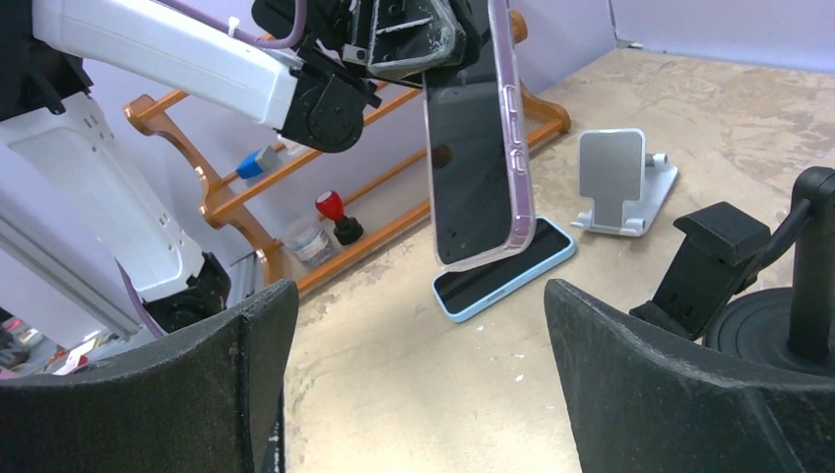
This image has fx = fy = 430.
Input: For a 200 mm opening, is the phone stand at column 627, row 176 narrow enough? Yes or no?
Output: Yes.
